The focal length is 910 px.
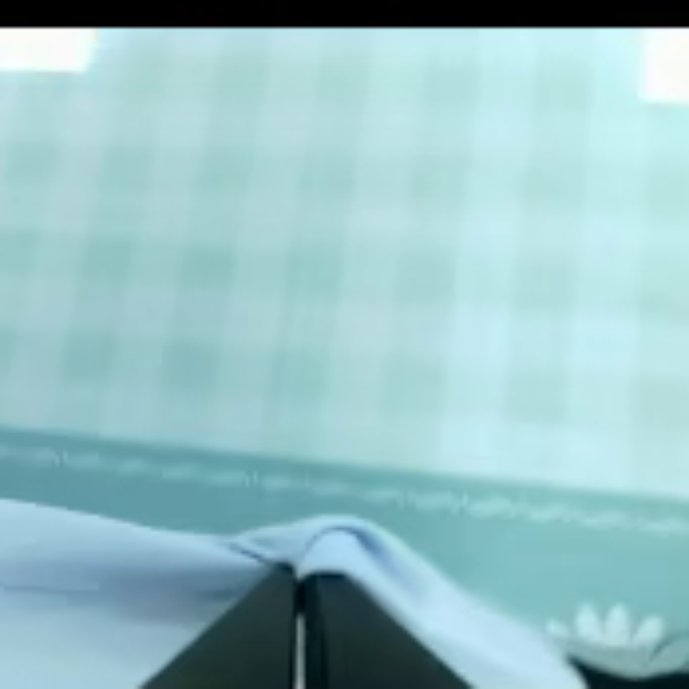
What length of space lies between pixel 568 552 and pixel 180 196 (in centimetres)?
37.2

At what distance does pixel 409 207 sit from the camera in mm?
655

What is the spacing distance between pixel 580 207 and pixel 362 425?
0.695 feet

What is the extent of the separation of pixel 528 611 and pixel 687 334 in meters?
0.21

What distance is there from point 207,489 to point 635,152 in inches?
14.71

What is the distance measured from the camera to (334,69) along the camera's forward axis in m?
0.69

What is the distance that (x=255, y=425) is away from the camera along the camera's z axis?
24.38 inches

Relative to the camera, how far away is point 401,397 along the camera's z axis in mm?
613

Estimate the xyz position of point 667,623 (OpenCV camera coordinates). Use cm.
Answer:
(19.3, 16.7, 54.5)

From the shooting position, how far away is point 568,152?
65.5cm

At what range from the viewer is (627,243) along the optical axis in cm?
62.9

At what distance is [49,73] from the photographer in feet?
2.36

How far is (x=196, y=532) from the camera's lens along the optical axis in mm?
601

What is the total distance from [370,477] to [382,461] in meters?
0.01

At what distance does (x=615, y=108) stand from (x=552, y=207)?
3.35 inches

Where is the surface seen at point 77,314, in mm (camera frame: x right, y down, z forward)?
(-196, -22, 658)

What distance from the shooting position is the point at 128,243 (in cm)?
67.1

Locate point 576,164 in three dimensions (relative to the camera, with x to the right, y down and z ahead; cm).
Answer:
(16.0, -12.4, 65.1)
